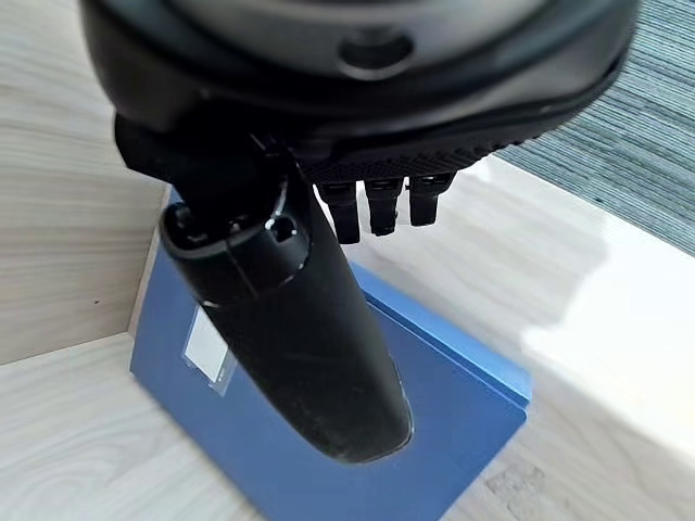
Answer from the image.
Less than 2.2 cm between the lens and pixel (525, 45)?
No.
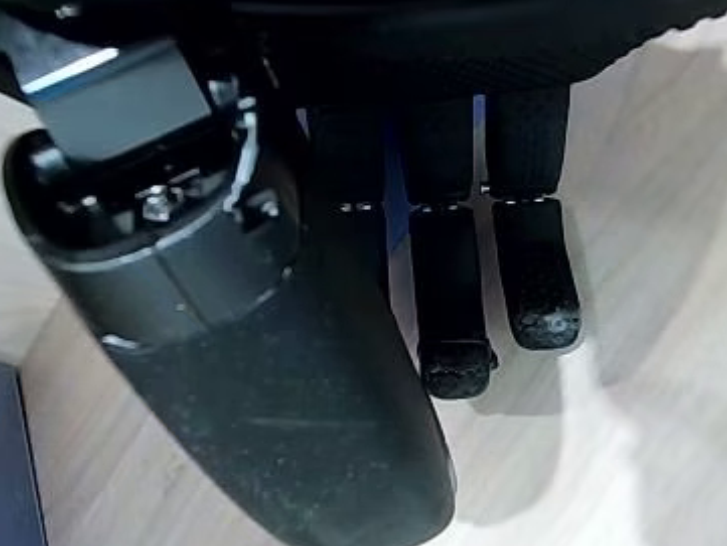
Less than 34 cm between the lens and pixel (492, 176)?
Yes.
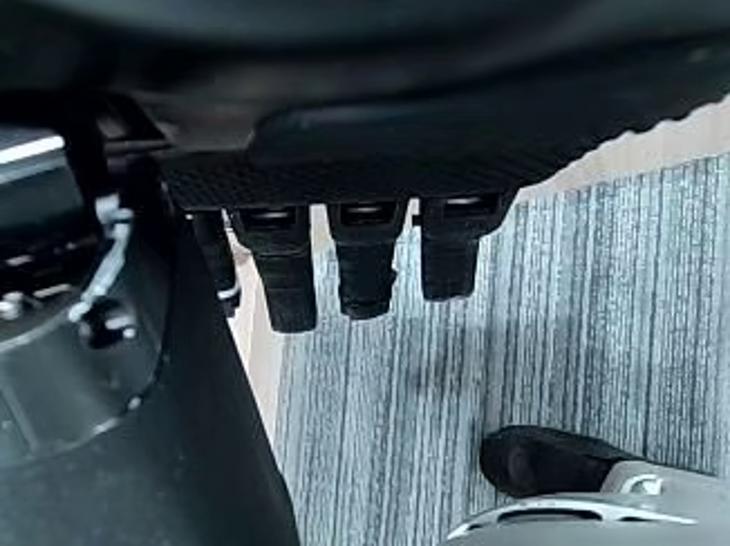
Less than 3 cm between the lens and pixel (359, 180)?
No.
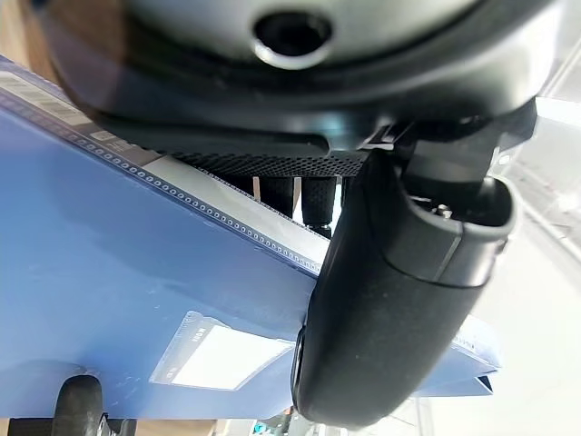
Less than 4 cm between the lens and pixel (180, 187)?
No.
